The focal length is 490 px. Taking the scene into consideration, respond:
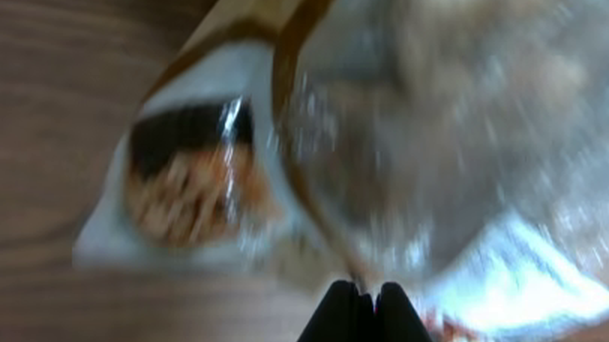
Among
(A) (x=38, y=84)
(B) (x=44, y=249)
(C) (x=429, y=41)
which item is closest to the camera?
(C) (x=429, y=41)

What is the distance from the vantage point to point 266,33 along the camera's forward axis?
4.31 inches

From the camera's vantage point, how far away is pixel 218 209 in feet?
0.440

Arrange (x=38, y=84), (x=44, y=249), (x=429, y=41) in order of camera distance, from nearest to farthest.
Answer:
(x=429, y=41) → (x=38, y=84) → (x=44, y=249)

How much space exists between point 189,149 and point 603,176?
0.102m

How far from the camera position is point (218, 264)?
15.6cm

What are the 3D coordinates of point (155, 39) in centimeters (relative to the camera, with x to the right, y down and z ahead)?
(-3.4, -3.0, 11.3)

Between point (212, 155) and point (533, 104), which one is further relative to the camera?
point (212, 155)

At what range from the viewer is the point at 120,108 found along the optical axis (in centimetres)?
12.6

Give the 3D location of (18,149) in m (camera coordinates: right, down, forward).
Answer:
(-0.074, -0.006, 0.137)

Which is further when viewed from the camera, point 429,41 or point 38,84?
point 38,84

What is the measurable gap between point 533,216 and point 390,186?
0.120 ft

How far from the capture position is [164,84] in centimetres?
11.8

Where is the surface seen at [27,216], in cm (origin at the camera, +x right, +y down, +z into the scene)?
(-8.0, 1.3, 15.2)

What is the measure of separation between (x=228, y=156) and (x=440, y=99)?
0.054 meters

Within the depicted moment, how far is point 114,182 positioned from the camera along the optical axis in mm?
138

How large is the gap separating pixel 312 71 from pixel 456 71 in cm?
3.3

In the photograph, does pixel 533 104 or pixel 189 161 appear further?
pixel 189 161

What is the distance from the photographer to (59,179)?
5.59 inches

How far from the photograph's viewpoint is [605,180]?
0.365 feet

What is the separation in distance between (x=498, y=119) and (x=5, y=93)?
0.390 feet

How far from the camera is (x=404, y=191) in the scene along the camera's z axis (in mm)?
119

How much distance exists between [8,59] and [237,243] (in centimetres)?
7.2
